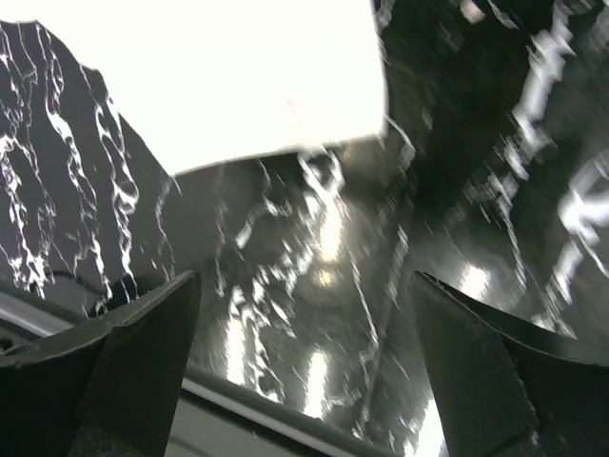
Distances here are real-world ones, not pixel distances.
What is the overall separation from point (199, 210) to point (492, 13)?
194 mm

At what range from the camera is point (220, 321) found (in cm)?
27.4

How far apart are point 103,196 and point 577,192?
0.303 metres

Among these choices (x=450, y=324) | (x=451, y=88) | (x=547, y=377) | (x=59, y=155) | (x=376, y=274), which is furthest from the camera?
(x=59, y=155)

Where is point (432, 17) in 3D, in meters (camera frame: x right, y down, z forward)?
(0.055, -0.095, 0.163)

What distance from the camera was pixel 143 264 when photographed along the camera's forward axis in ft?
0.953

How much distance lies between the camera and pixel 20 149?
12.29 inches

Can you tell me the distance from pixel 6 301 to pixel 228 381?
0.298 m

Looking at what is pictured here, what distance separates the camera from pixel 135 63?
23.5 cm

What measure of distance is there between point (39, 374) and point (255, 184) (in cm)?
17.4

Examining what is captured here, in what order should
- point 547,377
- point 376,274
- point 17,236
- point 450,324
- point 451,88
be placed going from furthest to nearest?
1. point 17,236
2. point 376,274
3. point 451,88
4. point 450,324
5. point 547,377

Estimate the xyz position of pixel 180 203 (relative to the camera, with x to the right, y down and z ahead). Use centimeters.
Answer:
(-8.8, -2.0, 25.6)

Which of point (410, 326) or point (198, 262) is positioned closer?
point (410, 326)

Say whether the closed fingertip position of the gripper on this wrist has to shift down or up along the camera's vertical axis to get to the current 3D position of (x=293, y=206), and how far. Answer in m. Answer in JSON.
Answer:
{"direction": "up", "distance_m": 0.035}

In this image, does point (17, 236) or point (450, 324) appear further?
point (17, 236)

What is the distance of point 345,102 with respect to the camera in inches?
7.45

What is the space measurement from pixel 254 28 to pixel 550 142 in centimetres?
15.5

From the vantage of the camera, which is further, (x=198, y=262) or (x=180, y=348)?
(x=198, y=262)

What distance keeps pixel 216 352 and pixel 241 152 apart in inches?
6.16

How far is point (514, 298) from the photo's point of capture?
0.601 feet

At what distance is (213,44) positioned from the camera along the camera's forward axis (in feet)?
0.685

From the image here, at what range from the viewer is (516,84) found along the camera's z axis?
157 mm

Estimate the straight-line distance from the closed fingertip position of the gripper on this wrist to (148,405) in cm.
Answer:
6.9

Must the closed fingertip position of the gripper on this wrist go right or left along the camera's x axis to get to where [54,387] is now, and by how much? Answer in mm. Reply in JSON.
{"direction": "left", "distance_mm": 42}

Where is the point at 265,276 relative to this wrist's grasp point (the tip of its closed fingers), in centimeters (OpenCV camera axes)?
(-2.7, 0.9, 9.5)

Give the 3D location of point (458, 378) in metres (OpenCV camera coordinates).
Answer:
(0.042, 0.041, 0.103)

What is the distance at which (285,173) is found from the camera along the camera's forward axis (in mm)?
216
